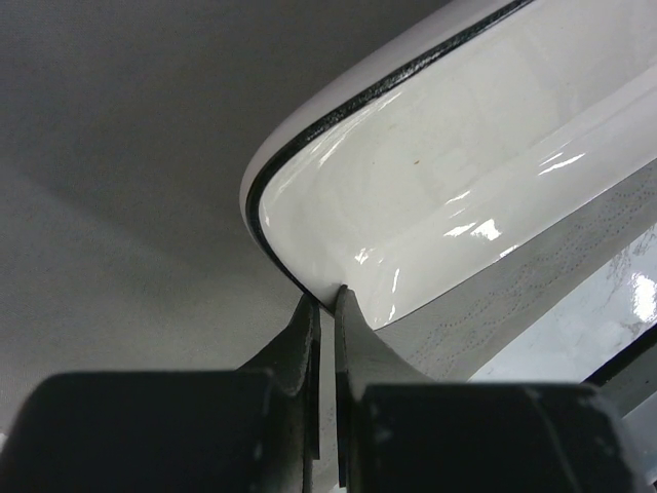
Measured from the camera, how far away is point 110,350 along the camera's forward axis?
156 mm

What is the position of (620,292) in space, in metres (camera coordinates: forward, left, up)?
(0.321, -0.231, -0.036)

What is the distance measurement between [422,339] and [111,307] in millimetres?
161

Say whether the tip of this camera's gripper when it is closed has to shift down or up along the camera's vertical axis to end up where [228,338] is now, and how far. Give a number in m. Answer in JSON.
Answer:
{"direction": "down", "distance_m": 0.021}

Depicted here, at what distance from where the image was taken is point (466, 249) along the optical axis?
0.199 m

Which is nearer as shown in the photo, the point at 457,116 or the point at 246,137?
the point at 246,137

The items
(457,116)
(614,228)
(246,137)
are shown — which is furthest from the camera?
(614,228)

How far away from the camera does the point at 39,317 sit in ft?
0.457

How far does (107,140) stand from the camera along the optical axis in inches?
4.73

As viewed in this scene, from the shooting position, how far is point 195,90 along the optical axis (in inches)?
4.84

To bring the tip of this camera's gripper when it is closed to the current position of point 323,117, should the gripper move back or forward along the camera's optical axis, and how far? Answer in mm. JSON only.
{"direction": "back", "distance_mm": 35}

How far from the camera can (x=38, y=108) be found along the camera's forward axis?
110mm

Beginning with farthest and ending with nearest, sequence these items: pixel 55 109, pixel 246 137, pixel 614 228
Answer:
pixel 614 228
pixel 246 137
pixel 55 109

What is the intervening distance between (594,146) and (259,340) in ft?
0.619

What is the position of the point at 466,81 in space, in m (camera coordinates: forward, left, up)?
(0.151, -0.050, 0.063)

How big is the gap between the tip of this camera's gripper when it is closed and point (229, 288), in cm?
4.3

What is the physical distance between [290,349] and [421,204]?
0.107 metres

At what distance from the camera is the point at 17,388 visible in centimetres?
15.1

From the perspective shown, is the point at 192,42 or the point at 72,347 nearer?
the point at 192,42

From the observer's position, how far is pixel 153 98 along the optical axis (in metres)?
0.119

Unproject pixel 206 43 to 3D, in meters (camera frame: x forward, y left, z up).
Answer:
(0.118, 0.038, 0.060)

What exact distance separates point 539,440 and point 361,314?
8.5cm

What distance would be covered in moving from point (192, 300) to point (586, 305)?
0.970 feet

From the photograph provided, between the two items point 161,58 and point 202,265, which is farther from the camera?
point 202,265

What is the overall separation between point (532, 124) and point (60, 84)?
0.577ft

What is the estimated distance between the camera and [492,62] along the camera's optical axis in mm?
151

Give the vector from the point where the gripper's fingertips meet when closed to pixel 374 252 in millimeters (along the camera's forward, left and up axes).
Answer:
(27, -19, 17)
